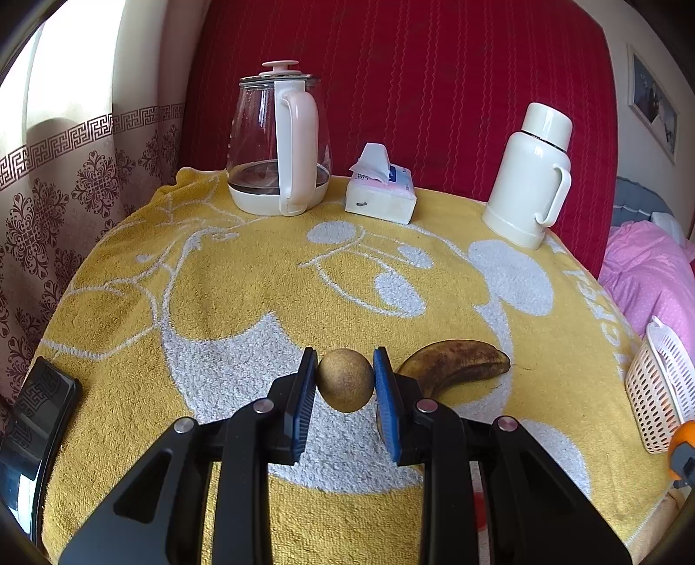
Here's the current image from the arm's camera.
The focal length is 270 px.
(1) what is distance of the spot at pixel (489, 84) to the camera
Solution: 22.8 inches
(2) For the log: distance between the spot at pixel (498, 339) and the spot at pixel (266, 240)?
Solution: 9.9 inches
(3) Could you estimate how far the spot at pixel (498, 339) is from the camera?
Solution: 8.2 inches
